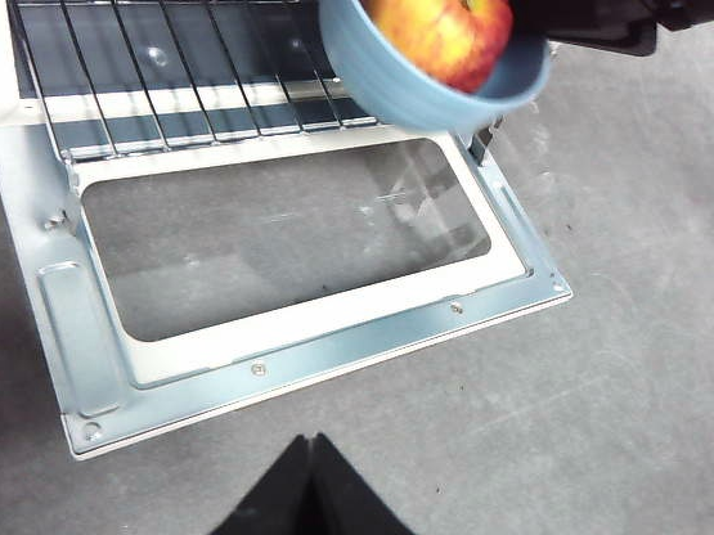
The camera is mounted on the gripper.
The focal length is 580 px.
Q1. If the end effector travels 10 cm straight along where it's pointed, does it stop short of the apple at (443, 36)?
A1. yes

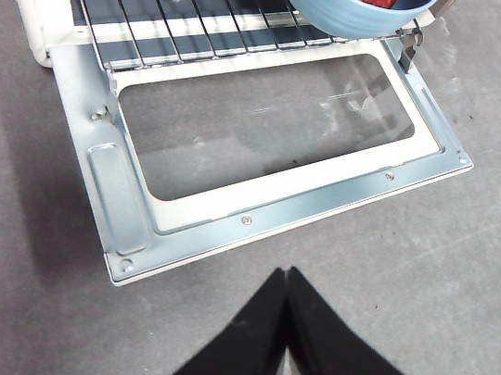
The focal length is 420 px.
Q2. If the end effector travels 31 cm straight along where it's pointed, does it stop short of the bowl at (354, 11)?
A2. no

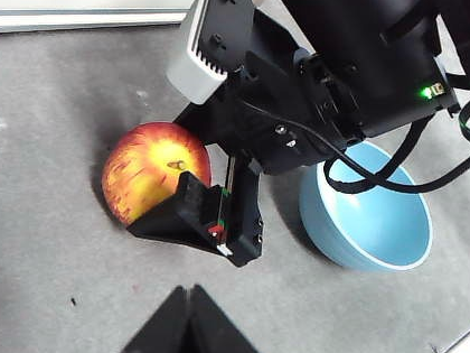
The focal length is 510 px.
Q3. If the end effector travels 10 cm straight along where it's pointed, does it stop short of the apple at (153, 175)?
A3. yes

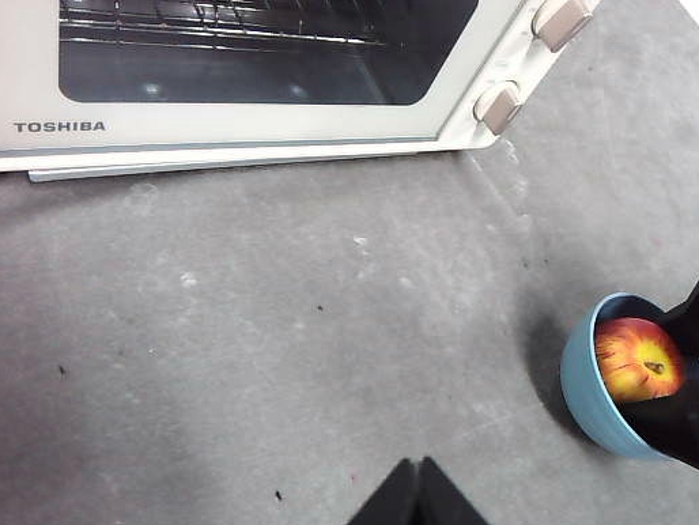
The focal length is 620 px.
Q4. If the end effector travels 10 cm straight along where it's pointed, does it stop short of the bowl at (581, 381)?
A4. yes

